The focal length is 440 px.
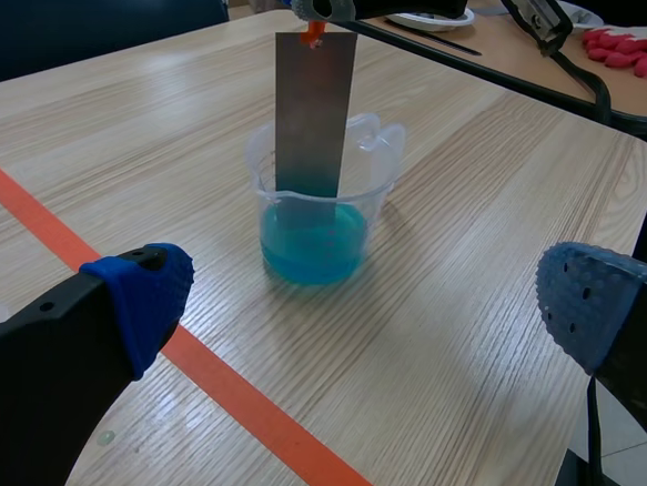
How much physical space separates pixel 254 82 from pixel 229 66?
0.056 metres

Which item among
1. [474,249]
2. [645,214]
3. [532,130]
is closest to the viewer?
[474,249]

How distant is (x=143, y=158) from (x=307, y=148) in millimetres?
211

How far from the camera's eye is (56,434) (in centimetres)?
7.2

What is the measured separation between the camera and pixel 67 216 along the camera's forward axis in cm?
33.1

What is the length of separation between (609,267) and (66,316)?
0.332ft

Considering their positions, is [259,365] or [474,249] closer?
[259,365]

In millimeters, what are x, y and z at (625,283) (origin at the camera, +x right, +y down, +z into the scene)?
(58, 8, 82)

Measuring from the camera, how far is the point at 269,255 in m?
0.295

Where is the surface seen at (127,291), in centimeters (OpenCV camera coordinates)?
(-3.9, 1.0, 8.6)

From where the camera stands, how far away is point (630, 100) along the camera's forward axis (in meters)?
0.591

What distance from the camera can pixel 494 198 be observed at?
1.309 feet

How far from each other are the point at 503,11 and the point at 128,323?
972 millimetres

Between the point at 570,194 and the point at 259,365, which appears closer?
the point at 259,365

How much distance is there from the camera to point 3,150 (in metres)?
0.383

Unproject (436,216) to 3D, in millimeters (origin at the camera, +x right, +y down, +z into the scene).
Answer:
(97, -22, 372)

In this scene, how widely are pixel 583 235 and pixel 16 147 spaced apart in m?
0.505

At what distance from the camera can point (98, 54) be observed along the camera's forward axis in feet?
1.882

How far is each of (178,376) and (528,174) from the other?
37.3cm

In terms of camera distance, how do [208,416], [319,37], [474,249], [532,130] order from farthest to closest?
1. [532,130]
2. [474,249]
3. [208,416]
4. [319,37]

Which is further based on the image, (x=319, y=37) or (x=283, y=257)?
(x=283, y=257)

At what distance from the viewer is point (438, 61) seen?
65.8 centimetres

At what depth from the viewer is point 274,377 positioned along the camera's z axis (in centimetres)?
25.2
